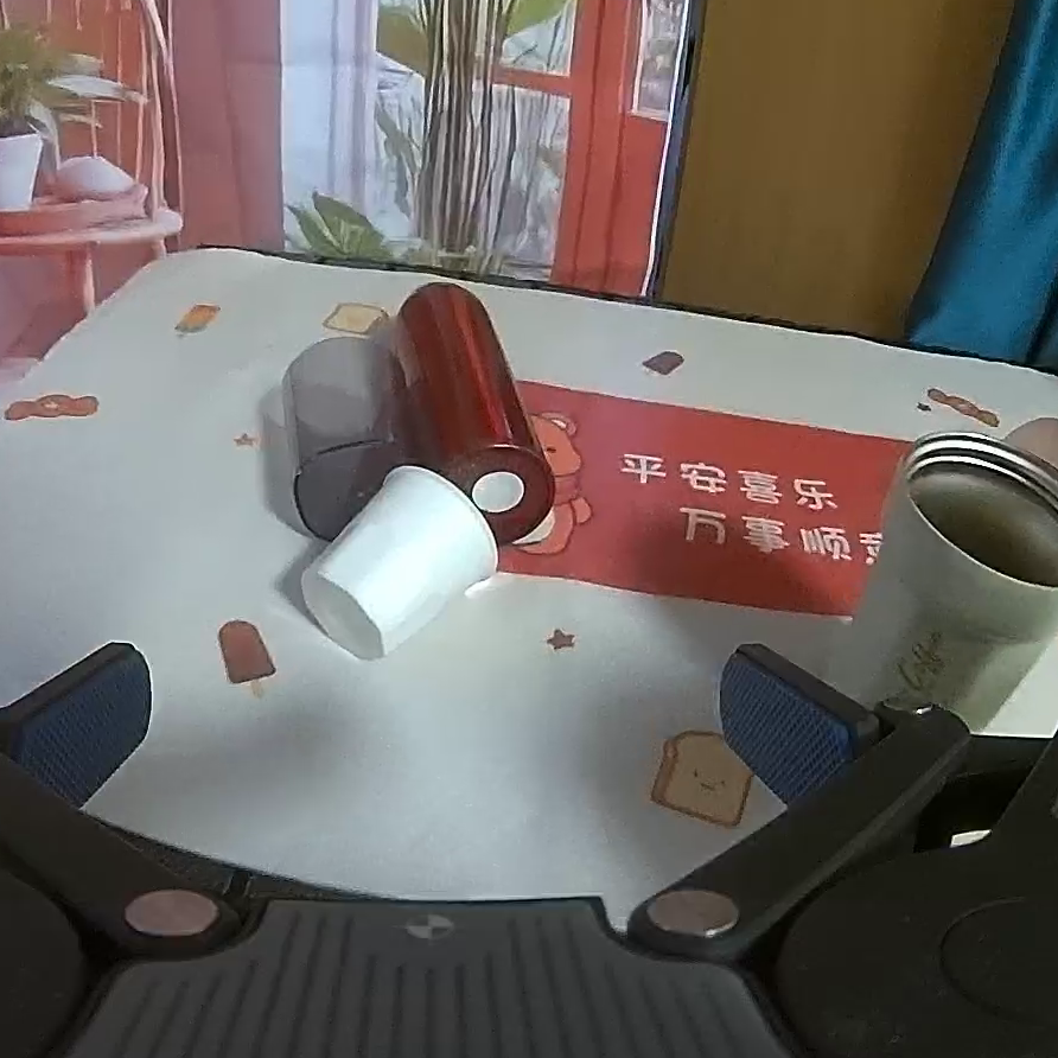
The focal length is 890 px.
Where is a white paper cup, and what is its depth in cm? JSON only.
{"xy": [403, 559], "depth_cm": 36.7}
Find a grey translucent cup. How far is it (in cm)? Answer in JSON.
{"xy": [336, 419], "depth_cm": 43.3}
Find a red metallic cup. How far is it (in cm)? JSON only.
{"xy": [469, 401], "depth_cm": 46.1}
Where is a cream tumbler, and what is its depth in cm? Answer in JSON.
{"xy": [988, 577], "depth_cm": 23.9}
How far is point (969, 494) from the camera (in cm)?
30.4
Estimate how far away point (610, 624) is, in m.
0.404
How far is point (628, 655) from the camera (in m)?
0.388
